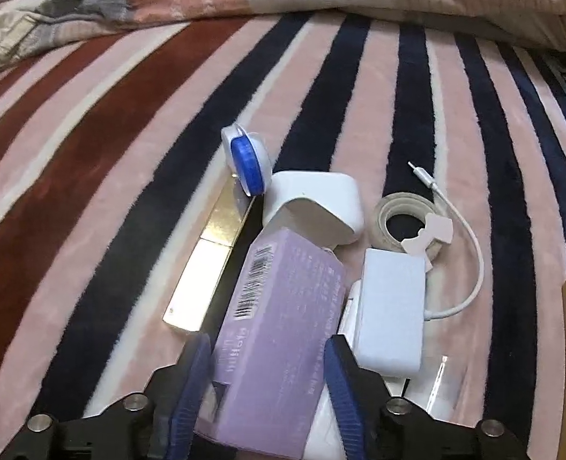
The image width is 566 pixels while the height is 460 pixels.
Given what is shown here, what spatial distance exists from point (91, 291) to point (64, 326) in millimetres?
24

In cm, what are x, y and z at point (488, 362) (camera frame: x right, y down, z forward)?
(10.1, 6.1, 12.8)

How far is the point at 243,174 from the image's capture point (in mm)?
147

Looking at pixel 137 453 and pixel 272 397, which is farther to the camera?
pixel 272 397

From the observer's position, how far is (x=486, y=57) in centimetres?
29.8

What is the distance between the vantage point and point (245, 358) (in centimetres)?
10.4

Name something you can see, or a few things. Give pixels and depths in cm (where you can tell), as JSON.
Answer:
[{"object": "gold box", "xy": [204, 276], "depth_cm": 14.2}, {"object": "coiled white cable", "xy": [481, 261]}, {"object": "white flat box", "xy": [389, 311], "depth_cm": 12.2}, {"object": "purple box", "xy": [279, 322], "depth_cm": 11.3}]

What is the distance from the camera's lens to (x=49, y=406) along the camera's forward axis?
113 mm

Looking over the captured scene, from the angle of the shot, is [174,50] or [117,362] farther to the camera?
[174,50]

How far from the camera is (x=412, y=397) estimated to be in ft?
0.389

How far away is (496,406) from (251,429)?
116 millimetres

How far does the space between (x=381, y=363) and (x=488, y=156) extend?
0.177 meters

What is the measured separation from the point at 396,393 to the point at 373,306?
36mm

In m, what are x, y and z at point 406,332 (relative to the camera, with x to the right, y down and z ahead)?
(0.048, 0.038, 0.117)

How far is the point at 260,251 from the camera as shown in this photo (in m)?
0.134

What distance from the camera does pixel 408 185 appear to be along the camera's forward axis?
0.185m

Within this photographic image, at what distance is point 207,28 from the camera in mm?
317

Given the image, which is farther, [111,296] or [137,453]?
[111,296]
